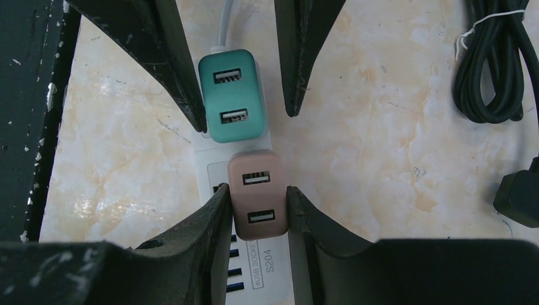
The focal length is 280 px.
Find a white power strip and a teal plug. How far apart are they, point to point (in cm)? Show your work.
White power strip: at (259, 283), depth ≈ 20.0 cm
Teal plug: at (232, 93), depth ≈ 12.1 cm
Difference across the image ≈ 12.1 cm
Depth difference = 20.0 - 12.1 = 7.9 cm
Straight-line distance = sqrt(difference across the image^2 + depth difference^2) = sqrt(12.1^2 + 7.9^2) = 14.5 cm
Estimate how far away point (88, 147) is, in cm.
18.5
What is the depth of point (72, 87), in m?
0.182
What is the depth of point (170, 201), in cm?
19.4
